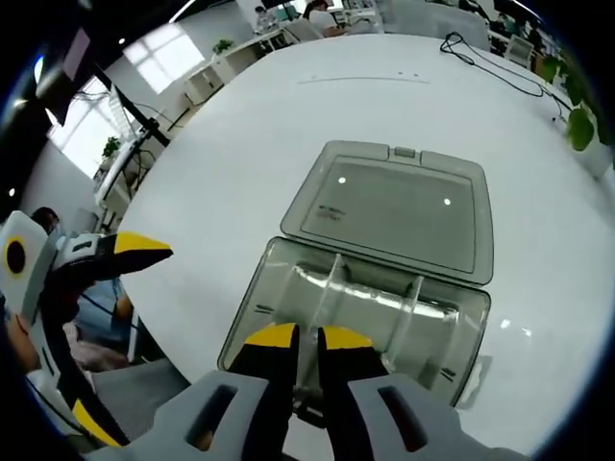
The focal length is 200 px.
(1) When you look at this picture and think about how far things are from the camera, which would you say is nearer, pixel (268,65) or pixel (256,317)?
Solution: Pixel (256,317) is in front.
(2) closest to cam between pixel (336,165) and pixel (358,209)?
Solution: Pixel (358,209) is the nearer one.
(3) Camera distance of pixel (389,223)?
Solution: Estimated at 14.6 cm.
(4) Distance of pixel (358,209) relative to pixel (277,71)?
Solution: About 61.6 cm, straight-line.
